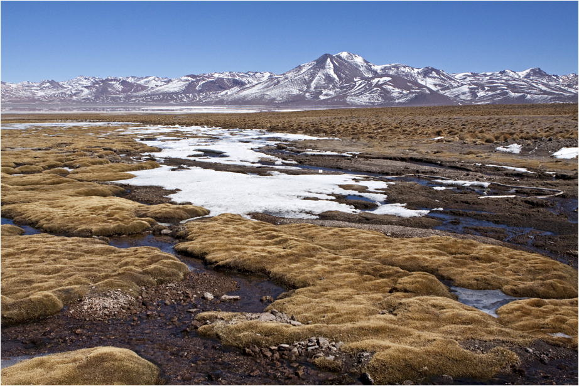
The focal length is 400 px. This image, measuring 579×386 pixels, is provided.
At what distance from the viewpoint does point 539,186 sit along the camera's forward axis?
3048 cm

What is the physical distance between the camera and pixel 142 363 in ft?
32.9

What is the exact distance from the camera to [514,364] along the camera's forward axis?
10.2 metres

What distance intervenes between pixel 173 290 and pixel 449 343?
9.55 metres

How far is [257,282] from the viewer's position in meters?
16.0

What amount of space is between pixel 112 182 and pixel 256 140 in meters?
35.0

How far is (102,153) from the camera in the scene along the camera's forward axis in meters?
51.6

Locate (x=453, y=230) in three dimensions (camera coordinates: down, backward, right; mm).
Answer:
(2038, -22266, 8997)

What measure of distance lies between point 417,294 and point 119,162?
40427mm

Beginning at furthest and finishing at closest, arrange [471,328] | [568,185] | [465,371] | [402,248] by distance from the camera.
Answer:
[568,185]
[402,248]
[471,328]
[465,371]

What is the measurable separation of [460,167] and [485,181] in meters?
6.38

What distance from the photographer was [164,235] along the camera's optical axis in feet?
71.3

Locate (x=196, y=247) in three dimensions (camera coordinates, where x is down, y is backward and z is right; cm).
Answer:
(258, -1914, -441)

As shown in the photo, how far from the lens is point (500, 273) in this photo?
16.0 metres

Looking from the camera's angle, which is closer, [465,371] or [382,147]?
[465,371]

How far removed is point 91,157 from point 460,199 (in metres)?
41.4

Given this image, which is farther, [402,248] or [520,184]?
[520,184]

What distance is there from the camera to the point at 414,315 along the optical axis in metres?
12.6

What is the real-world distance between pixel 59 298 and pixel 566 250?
2135 cm

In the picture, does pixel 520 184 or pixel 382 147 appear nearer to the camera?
pixel 520 184

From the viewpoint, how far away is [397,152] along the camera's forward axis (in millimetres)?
49406

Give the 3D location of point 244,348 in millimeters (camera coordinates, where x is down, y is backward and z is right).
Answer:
(4250, -11094, -1230)

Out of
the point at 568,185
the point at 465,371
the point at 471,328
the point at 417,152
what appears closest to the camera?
the point at 465,371
